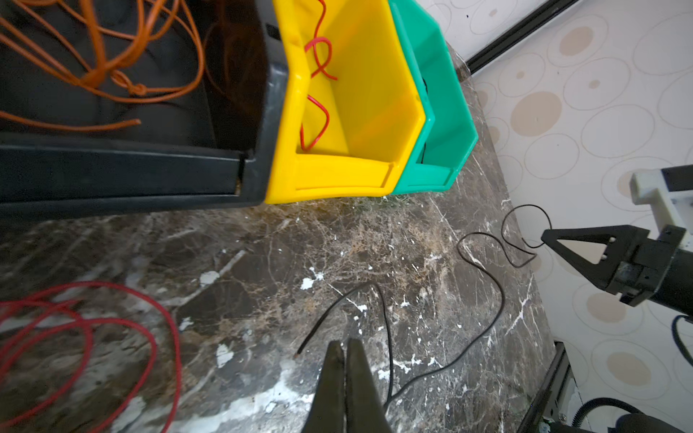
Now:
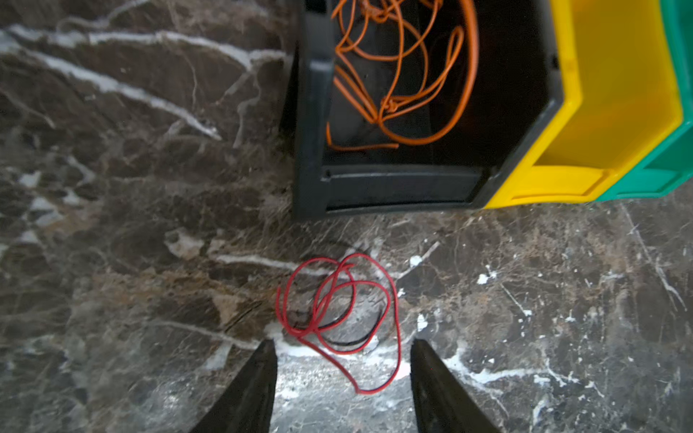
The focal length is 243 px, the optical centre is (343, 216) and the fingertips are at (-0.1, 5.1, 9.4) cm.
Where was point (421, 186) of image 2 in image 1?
[145, 171]
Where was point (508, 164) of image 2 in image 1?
[262, 146]
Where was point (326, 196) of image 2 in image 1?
out of view
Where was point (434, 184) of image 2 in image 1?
[168, 171]
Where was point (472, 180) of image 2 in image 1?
[228, 166]
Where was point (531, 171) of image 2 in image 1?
[303, 159]
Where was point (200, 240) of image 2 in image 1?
out of view
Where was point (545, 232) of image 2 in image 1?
[369, 227]
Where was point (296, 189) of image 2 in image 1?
out of view
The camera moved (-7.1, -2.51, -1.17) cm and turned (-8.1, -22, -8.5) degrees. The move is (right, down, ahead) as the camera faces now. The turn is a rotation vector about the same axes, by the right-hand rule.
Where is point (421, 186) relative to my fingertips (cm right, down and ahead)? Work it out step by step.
Same point in image 1: (145, 171)
Lens distortion: small
Corrected for the turn = (145, 171) rotated by (8.1, 22, 8.5) degrees = (272, 128)
Shift in x = 272 - 421 = -149 px
Pixels from centre = 272 - 343 = -71 px
Depth = (focal length * move right - pixels from centre * move ahead) / shift = (243 * (-7.1) - (-71) * (-1.17)) / (-149) = (-1725.3 - 83.07) / (-149) = -1808.37 / (-149) = 12.1 cm
Right of the camera = (x - centre x) * depth / focal length = (421 - 343) * 12.1 / 243 = 3.9 cm
Down from the camera = (y - centre y) * depth / focal length = (186 - 216) * 12.1 / 243 = -1.5 cm
Offset = (right, down, depth) - fingertips = (3.9, -1.5, 12.1) - (-0.1, 5.1, 9.4) = (4.0, -6.6, 2.7) cm
Between the fingers? no
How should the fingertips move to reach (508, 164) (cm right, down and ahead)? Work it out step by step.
Same point in image 1: (262, 146)
Lens distortion: small
Corrected for the turn = (262, 146) rotated by (8.1, 22, 8.5) degrees = (370, 106)
Shift in x = 370 - 508 = -138 px
Pixels from centre = 370 - 343 = 27 px
Depth = (focal length * move right - pixels from centre * move ahead) / shift = (243 * (-7.1) - 27 * (-1.17)) / (-138) = (-1725.3 - (-31.59)) / (-138) = -1693.71 / (-138) = 12.3 cm
Right of the camera: about 8.3 cm
Down from the camera: about -2.4 cm
Offset = (right, down, depth) - fingertips = (8.3, -2.4, 12.3) - (-0.1, 5.1, 9.4) = (8.4, -7.5, 2.9) cm
Between the fingers? no
